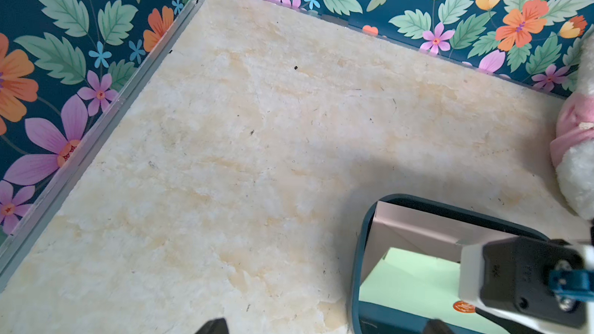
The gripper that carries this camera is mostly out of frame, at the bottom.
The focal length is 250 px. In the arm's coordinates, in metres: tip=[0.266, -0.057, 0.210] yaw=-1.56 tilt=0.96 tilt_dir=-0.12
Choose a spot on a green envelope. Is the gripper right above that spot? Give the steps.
Green envelope: at (409, 292)
Spot straight below the gripper: (296, 329)
Offset right in the picture ≈ 0.108 m
Offset up in the picture ≈ 0.031 m
Picture right, in the arm's axes = (cos(yaw), sin(yaw)) = (cos(-1.56), sin(-1.56)) = (0.011, -1.000)
Picture up, in the arm's axes = (-sin(yaw), cos(yaw)) = (1.000, 0.011)
Move = offset right × picture right + offset up × picture up = 0.108 × (0.011, -1.000) + 0.031 × (1.000, 0.011) = (0.032, -0.108) m
New position = tip + move = (0.266, -0.057) + (0.032, -0.108) = (0.298, -0.165) m
Distance to move = √(0.032² + (-0.108)²) = 0.113 m
Lined up (within 0.02 m)? 0.113 ≥ 0.02, so no
